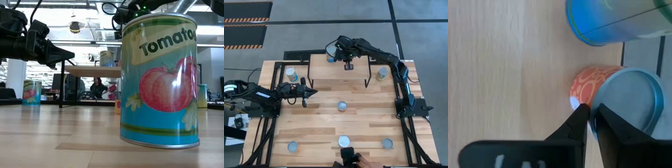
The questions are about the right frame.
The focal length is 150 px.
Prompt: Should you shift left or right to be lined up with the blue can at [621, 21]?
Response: right

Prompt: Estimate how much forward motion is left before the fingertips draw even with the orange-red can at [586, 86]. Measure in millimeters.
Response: 17 mm

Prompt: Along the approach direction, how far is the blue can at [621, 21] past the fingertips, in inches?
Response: 0.2 in

